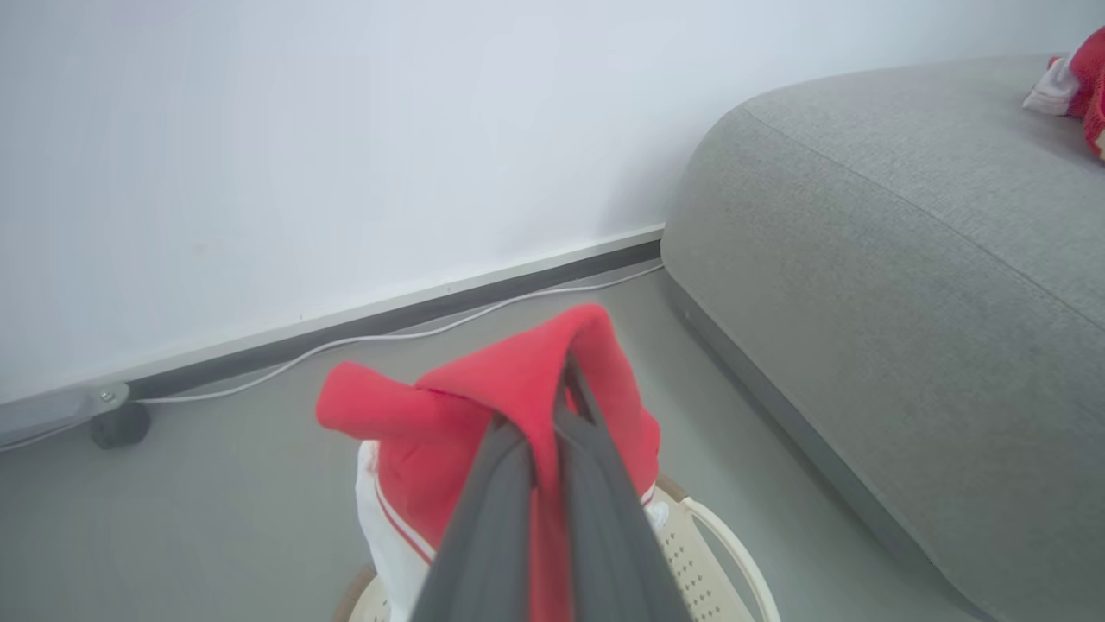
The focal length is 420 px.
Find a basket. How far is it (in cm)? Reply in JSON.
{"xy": [691, 554], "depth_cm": 37.3}
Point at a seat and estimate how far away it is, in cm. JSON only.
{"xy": [906, 260], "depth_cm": 33.2}
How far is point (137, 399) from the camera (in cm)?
57.4
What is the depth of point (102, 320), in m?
0.50
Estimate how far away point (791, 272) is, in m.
0.43
